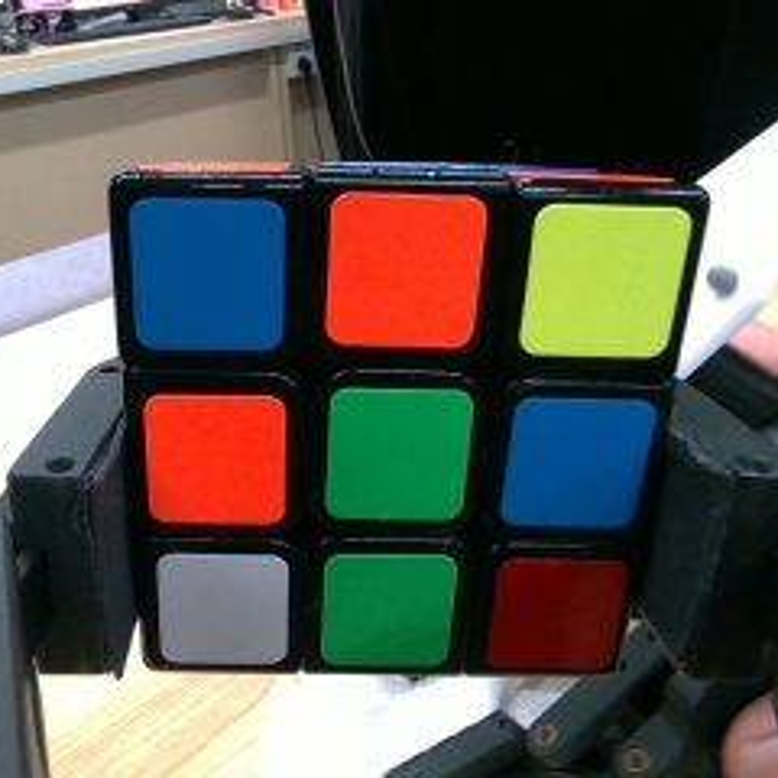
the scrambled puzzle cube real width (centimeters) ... 6.4
